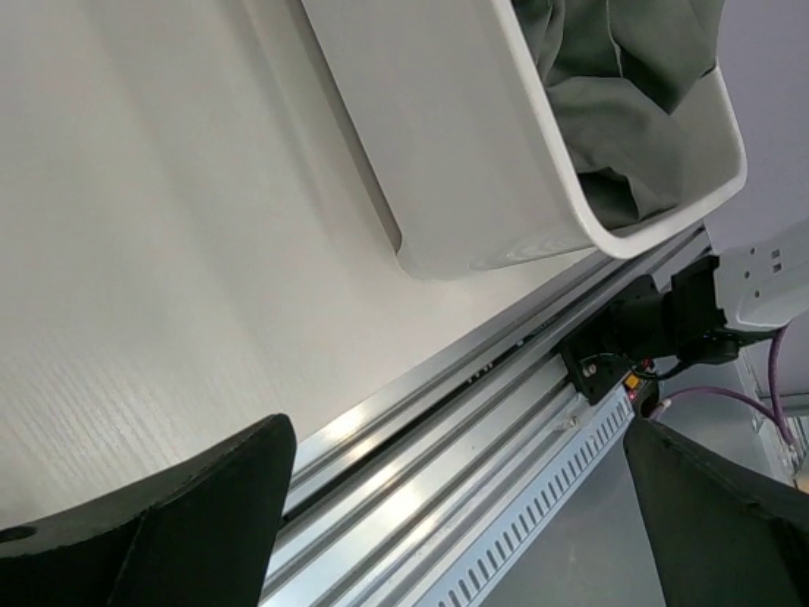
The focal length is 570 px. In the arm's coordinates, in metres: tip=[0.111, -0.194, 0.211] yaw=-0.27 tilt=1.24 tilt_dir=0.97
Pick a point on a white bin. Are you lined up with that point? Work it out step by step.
White bin: at (437, 81)
Going straight down, the gripper lands at: (193, 460)
Gap right in the image ≈ 0.064 m
Gap up in the image ≈ 0.200 m
Image right, in the arm's axes = (cos(yaw), sin(yaw)) = (cos(-0.27), sin(-0.27)) = (0.964, -0.267)
Image up, in the arm's axes = (-sin(yaw), cos(yaw)) = (0.267, 0.964)
Move = gap right × image right + gap up × image up = 0.064 × (0.964, -0.267) + 0.200 × (0.267, 0.964) = (0.115, 0.176) m
Goal = tip + move = (0.111, -0.194) + (0.115, 0.176) = (0.226, -0.018) m
Distance to move = √(0.115² + 0.176²) = 0.210 m
Lined up (within 0.02 m)? 0.210 ≥ 0.02, so no
